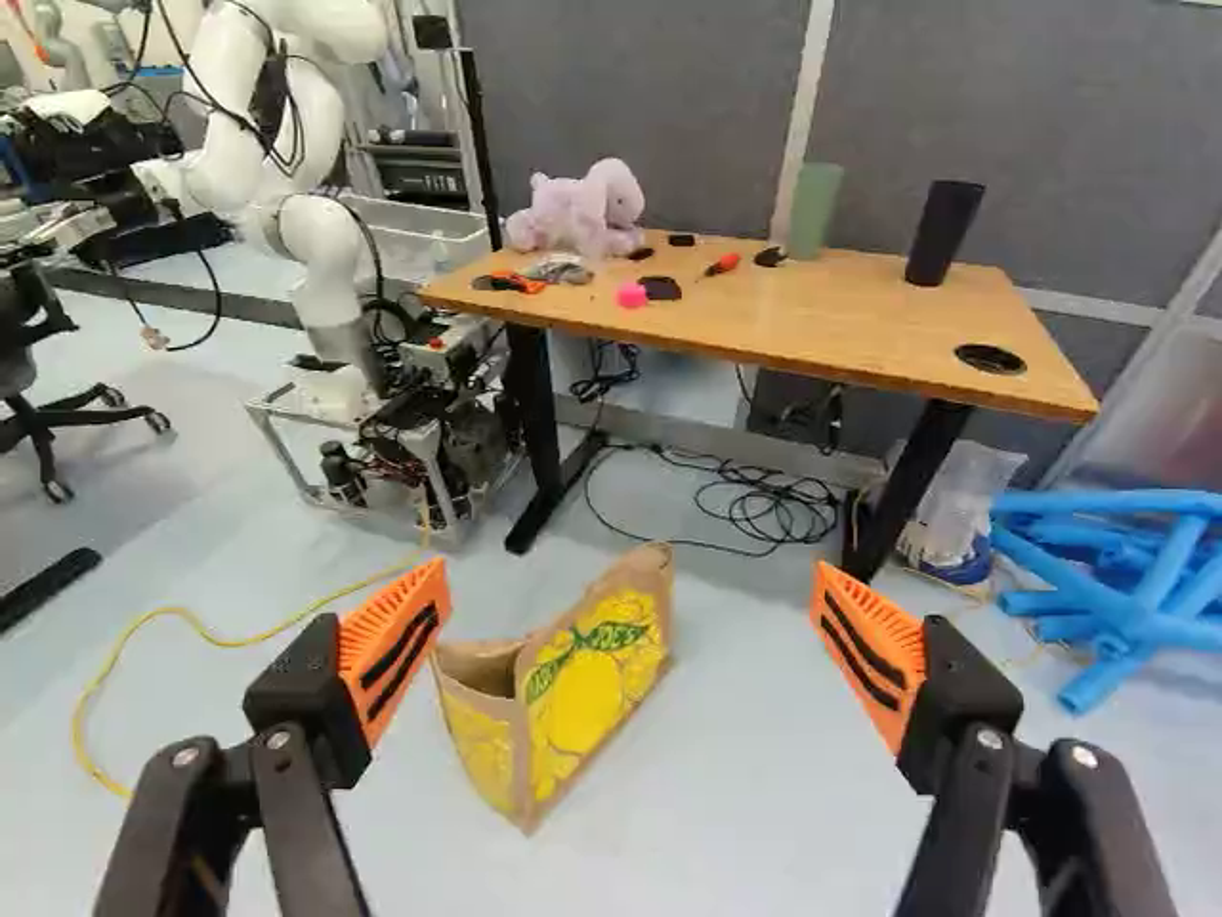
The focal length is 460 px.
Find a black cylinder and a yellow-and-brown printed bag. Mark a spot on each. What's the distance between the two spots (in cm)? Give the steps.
Black cylinder: pixel (940, 232), depth ≈ 81.4 cm
Yellow-and-brown printed bag: pixel (592, 698), depth ≈ 87.3 cm
Difference across the image ≈ 107.2 cm
Depth difference = 87.3 - 81.4 = 5.9 cm
Straight-line distance = √(difference across the image² + depth difference²) = √(107.2² + 5.9²) = 107.4 cm
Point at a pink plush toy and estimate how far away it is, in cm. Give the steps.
Position in the image: (579, 207)
Edges: (531, 200), (643, 214)
Apparent size = √((643 - 531)² + (214 - 200)²) = 113 px
Physical size ≈ 23.4 cm
Depth = focal length × physical size / apparent size = 460 × 23.4 / 113 = 95.3 cm
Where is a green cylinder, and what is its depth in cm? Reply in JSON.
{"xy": [814, 207], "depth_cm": 91.8}
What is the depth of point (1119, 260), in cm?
93.9
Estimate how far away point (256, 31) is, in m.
0.724
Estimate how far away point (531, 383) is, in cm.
114.7
